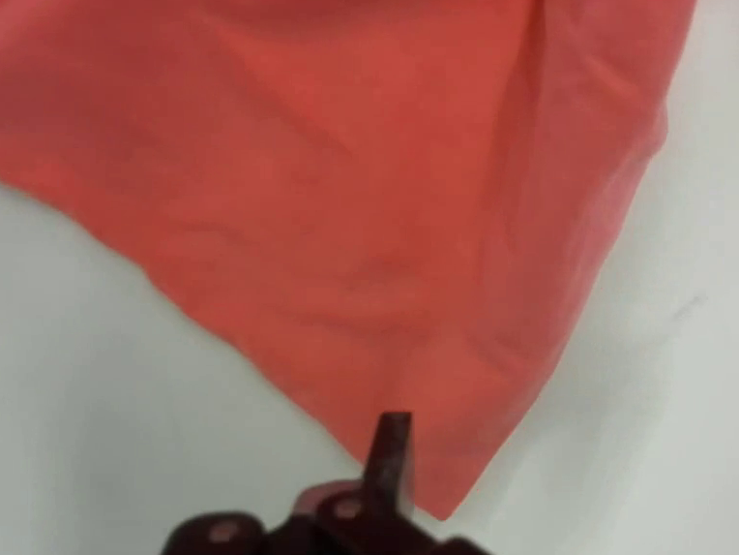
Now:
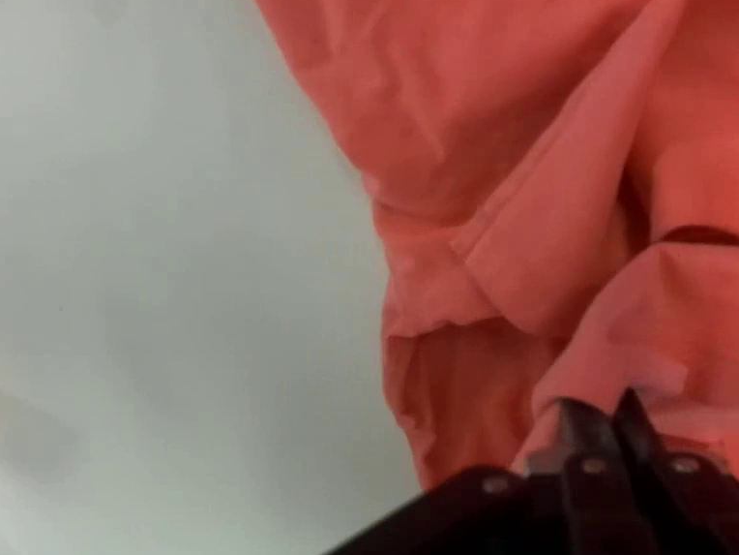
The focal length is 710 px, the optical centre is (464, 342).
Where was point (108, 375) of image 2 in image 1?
out of view
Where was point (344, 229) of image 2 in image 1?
out of view
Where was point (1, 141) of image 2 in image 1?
out of view
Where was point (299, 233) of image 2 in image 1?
out of view
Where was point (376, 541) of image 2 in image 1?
on the gripper
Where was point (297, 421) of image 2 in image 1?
out of view
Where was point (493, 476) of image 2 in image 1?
on the gripper
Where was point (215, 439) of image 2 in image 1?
out of view
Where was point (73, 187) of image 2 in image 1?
out of view
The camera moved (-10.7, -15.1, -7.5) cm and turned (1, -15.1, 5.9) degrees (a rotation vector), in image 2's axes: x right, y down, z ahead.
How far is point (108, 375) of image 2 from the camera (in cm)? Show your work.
In image 1: out of view, so can't triangulate
Depth ≈ 32.9 cm
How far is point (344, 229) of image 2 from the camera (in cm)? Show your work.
In image 1: out of view, so can't triangulate
Depth ≈ 27.6 cm
